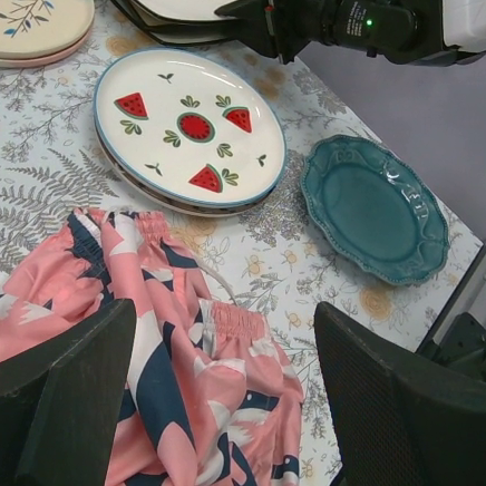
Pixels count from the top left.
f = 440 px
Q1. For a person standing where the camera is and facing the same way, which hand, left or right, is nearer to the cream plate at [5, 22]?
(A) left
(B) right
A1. (A)

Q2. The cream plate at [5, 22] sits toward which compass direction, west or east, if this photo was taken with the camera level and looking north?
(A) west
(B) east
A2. (A)

